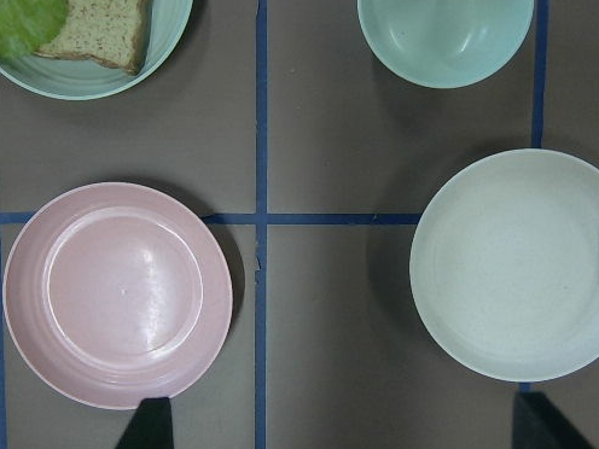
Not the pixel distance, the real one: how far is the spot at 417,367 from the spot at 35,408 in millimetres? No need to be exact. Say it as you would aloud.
three hundred sixty millimetres
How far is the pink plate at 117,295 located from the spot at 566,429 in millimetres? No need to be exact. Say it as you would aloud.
four hundred fifty-two millimetres
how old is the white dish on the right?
Can't tell from a photo
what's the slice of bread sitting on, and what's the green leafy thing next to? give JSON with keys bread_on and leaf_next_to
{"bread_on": "light green plate", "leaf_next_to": "bread"}
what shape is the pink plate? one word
round
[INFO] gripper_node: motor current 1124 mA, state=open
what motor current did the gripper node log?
1124 mA
